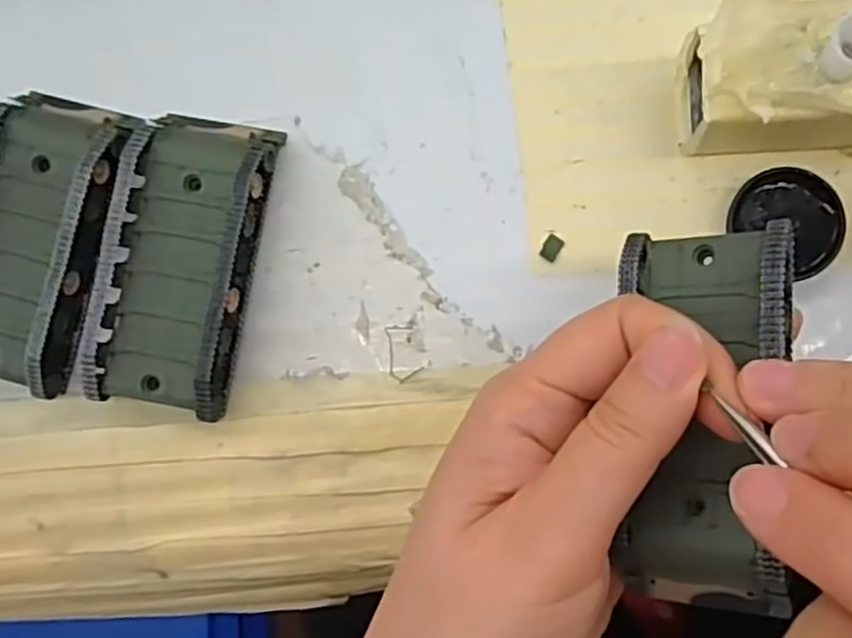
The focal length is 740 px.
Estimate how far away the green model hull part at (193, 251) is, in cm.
24.4
